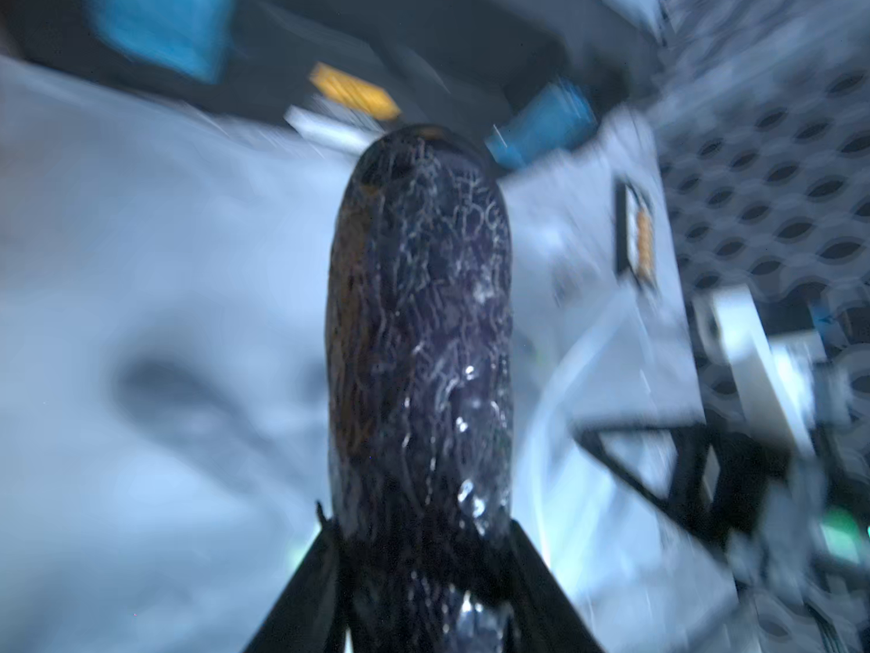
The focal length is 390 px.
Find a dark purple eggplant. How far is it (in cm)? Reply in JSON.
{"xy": [421, 323], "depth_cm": 7.3}
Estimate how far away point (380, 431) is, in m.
0.073
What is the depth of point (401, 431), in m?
0.072
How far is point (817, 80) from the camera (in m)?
0.543
